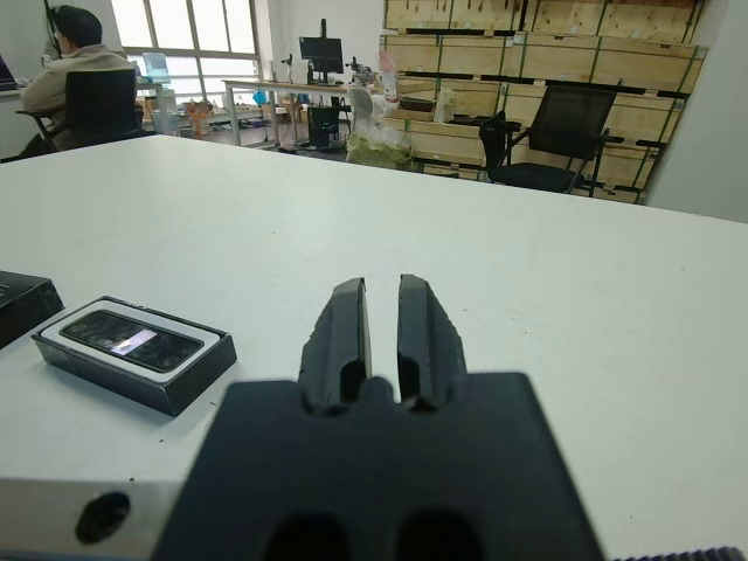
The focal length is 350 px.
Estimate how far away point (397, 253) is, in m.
0.36
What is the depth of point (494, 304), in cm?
28.8
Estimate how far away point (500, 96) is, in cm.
223.3
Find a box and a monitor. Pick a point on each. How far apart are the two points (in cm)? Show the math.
Box: pixel (170, 394), depth: about 17.6 cm
Monitor: pixel (323, 52), depth: about 316.4 cm
Gap in the image plane: about 236.5 cm
Depth gap = 316.4 - 17.6 = 298.8 cm
Distance = sqrt(gap in the image plane^2 + depth gap^2) = sqrt(236.5^2 + 298.8^2) = 381.1 cm
